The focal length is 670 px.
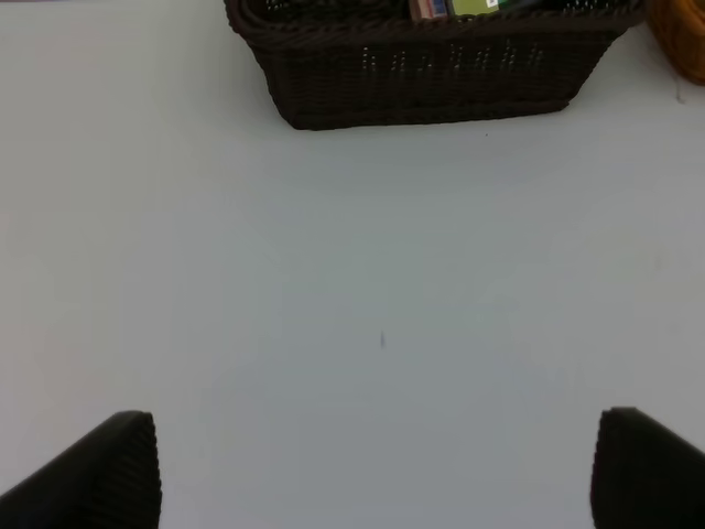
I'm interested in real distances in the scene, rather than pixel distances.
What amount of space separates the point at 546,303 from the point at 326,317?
14.1cm

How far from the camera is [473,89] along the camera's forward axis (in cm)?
50.1

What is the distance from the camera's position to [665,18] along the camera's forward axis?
565mm

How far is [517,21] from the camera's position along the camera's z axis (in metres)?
0.443

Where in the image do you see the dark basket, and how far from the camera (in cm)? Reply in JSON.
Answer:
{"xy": [430, 77], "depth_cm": 48.5}

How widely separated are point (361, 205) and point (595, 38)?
7.76 inches

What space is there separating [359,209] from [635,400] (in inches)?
8.46

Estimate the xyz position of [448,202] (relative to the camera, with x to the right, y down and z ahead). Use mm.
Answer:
(70, -42, 480)

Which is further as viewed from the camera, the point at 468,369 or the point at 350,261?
the point at 350,261

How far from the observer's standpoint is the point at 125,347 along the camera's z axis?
0.415m

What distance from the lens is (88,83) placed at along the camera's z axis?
560 millimetres

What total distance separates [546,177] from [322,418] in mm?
244

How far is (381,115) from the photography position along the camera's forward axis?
1.696 feet

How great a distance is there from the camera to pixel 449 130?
522 mm

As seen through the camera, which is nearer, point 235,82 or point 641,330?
point 641,330

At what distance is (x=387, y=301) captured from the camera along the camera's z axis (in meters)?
0.432

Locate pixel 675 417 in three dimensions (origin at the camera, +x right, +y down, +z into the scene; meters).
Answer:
(0.184, 0.088, 0.383)

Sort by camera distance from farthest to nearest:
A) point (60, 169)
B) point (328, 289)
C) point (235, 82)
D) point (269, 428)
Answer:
1. point (235, 82)
2. point (60, 169)
3. point (328, 289)
4. point (269, 428)
